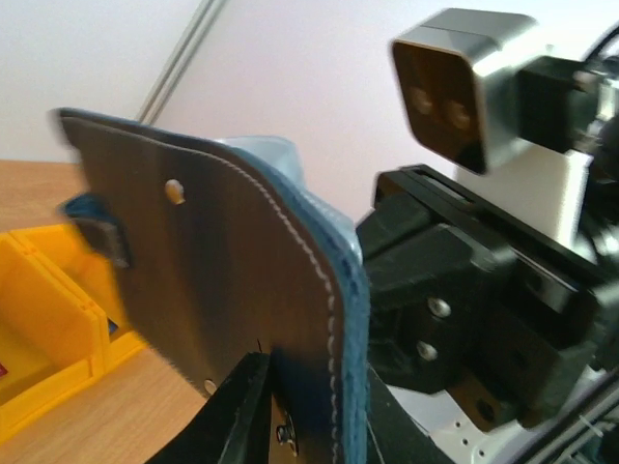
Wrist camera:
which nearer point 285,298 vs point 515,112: Point 285,298.
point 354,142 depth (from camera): 30.2 inches.
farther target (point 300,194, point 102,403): Point 102,403.
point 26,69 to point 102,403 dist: 19.5 inches.
